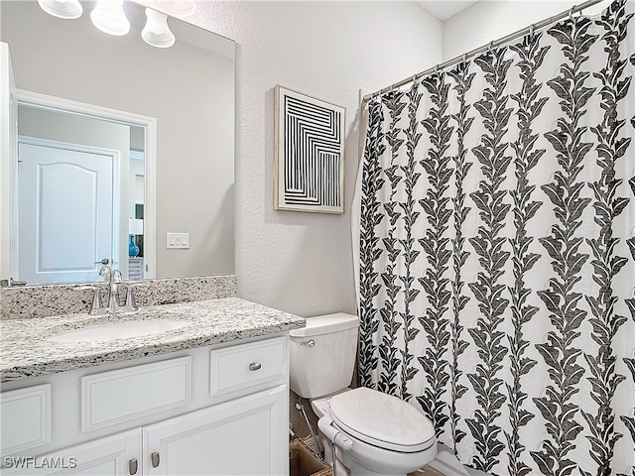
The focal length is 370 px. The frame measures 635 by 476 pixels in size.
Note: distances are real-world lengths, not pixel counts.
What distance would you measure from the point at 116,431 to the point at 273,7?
184cm

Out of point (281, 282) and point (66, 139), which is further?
point (281, 282)

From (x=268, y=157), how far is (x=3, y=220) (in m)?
1.03

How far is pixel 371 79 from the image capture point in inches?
86.5

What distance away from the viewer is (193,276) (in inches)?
61.8

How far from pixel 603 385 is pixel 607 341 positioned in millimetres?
147

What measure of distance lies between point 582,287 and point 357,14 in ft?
5.99

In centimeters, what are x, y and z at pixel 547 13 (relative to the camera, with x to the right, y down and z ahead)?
(130, -127, 207)

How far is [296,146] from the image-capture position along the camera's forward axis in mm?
1841

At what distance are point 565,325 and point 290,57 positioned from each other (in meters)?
1.67

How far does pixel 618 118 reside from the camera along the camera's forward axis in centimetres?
116

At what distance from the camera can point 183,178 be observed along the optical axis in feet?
5.16

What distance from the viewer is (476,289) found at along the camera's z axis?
1.52 meters

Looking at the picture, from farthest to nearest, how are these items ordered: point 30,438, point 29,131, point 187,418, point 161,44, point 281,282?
point 281,282
point 161,44
point 29,131
point 187,418
point 30,438

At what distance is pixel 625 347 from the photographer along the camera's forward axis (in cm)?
116

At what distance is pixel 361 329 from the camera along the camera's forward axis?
6.80ft

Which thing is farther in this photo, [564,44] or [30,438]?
[564,44]

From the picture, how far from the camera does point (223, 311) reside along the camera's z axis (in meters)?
1.36

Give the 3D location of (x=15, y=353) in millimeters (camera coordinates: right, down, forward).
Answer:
(-713, 273, 865)

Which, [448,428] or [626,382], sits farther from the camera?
[448,428]

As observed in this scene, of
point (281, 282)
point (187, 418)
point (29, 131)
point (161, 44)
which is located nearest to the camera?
point (187, 418)

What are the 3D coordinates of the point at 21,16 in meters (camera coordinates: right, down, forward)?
(-1.00, -0.75, 1.24)

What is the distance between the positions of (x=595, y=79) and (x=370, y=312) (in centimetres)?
138
